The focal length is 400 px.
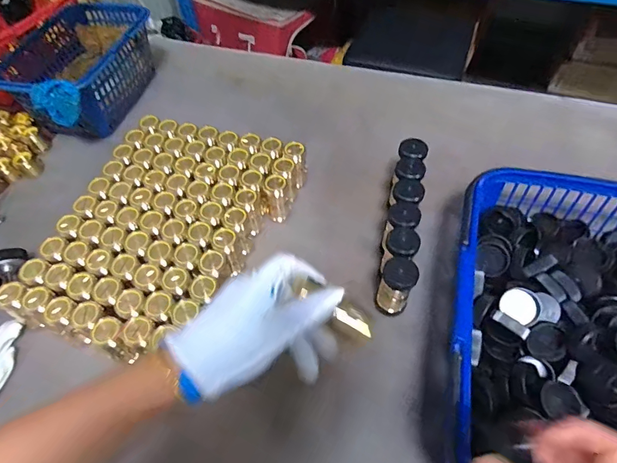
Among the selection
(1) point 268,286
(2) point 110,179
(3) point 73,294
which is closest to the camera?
(1) point 268,286

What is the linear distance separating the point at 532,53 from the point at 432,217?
4.412ft

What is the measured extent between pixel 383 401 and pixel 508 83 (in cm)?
157.0

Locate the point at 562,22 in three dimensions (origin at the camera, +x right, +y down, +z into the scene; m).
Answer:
(0.865, -0.714, 1.413)

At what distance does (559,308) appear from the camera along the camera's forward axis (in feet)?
1.26

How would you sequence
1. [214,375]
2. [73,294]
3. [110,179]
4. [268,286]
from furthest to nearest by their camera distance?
1. [110,179]
2. [73,294]
3. [268,286]
4. [214,375]

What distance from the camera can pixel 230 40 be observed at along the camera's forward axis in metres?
1.46

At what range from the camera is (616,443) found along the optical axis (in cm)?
22.1

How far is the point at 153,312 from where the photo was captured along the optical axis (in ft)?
1.30

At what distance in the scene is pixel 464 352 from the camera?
34.0 centimetres

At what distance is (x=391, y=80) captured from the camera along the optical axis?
0.68 metres

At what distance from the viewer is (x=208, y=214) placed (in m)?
0.47

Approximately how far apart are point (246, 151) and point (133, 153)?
0.505 ft

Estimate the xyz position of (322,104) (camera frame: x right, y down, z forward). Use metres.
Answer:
(0.023, -0.218, 0.681)

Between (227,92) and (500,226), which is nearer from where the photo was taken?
(500,226)

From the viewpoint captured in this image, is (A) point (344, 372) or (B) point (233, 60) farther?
(B) point (233, 60)

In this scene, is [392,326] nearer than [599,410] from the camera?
No

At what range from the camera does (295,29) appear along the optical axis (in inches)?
54.80

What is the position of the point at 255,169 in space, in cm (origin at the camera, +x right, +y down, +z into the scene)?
(-7.0, -8.1, 51.4)

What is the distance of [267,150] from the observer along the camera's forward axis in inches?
20.99

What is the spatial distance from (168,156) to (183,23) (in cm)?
109.1

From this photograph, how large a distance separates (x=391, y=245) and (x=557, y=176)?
0.648ft

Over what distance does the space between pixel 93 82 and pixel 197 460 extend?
0.52 m
